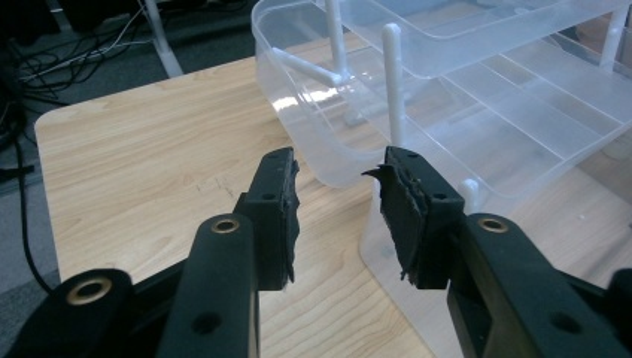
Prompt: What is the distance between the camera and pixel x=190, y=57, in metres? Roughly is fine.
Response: 1.59 metres

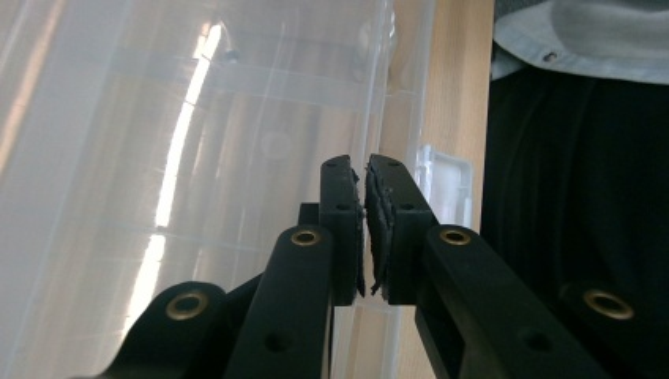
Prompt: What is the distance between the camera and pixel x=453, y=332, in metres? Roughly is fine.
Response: 0.07 metres

